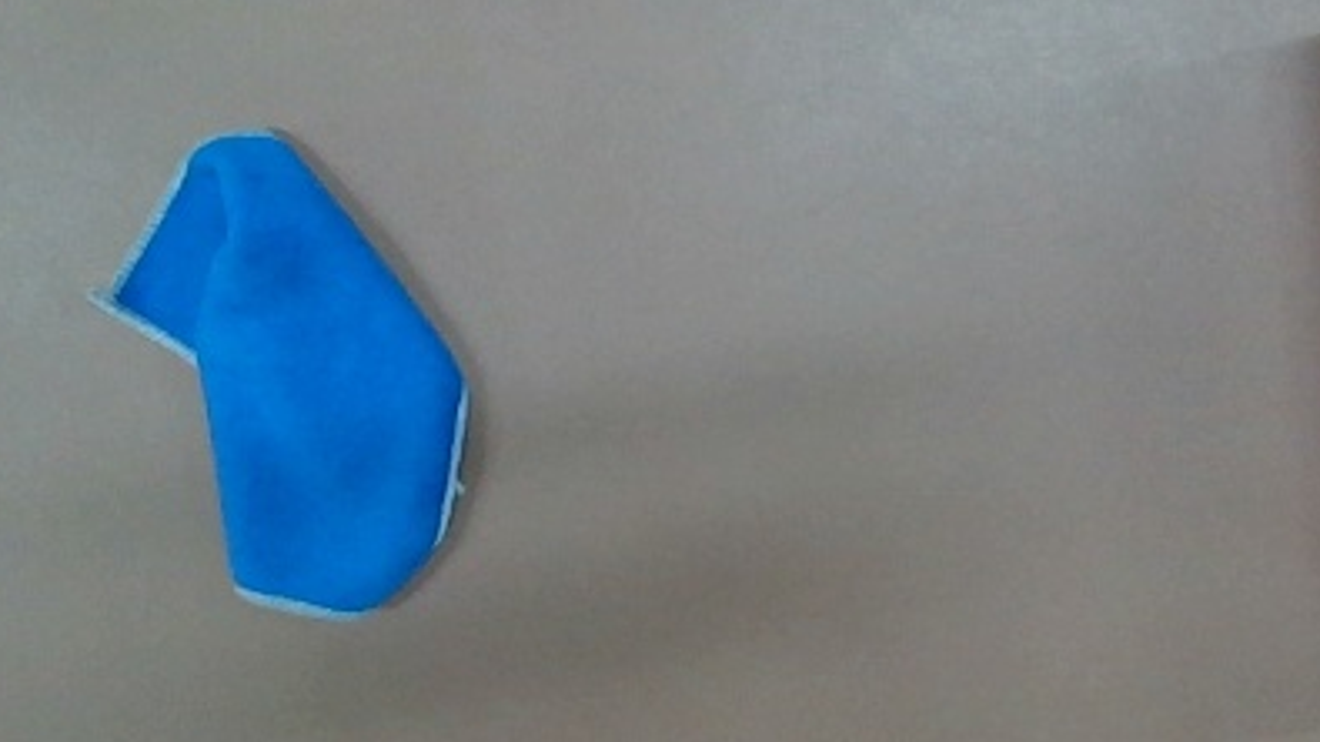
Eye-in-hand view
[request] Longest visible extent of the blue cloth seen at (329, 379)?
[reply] 9.2 inches.
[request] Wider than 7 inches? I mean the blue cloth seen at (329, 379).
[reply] Nope.
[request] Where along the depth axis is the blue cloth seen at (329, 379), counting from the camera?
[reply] 24.4 inches.
